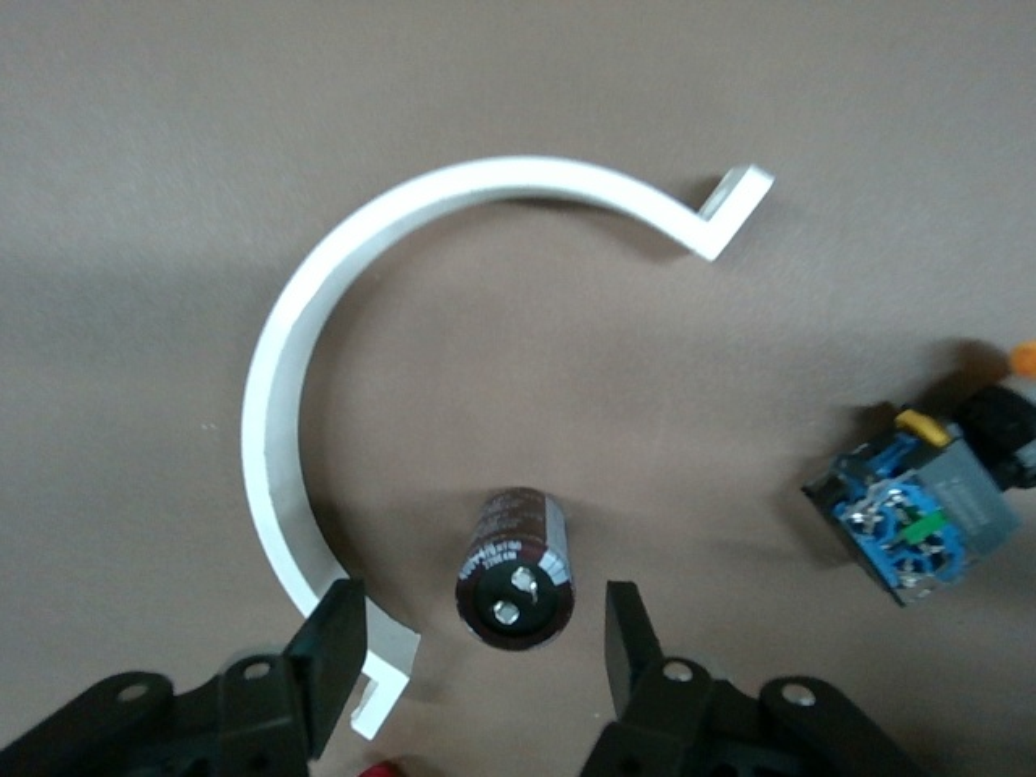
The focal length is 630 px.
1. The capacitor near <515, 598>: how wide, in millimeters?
28 millimeters
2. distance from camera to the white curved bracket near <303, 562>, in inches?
7.2 inches
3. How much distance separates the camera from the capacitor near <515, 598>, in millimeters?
158 millimeters
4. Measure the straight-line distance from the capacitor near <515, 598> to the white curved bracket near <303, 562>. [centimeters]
6.7 centimeters
